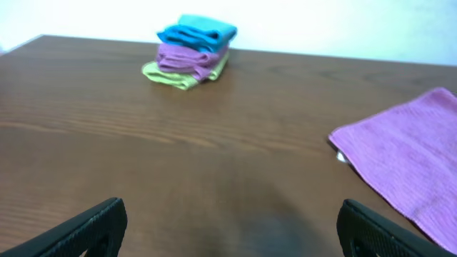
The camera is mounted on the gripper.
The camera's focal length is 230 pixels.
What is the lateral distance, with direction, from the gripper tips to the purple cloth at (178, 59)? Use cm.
Maybe 9.4cm left.

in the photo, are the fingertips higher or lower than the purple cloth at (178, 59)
The fingertips are lower in the photo.

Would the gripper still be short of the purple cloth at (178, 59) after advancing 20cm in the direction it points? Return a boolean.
True

